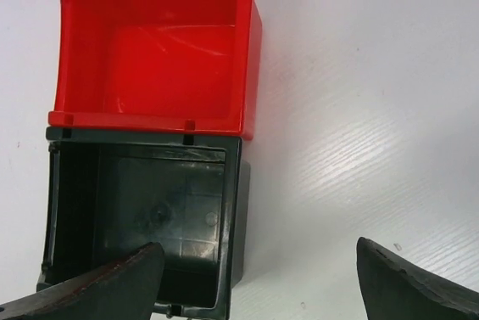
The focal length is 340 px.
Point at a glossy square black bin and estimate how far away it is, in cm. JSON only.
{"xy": [128, 190], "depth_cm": 30.2}
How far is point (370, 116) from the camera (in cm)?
27.5
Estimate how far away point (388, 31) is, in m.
0.273
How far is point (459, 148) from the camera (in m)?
0.265
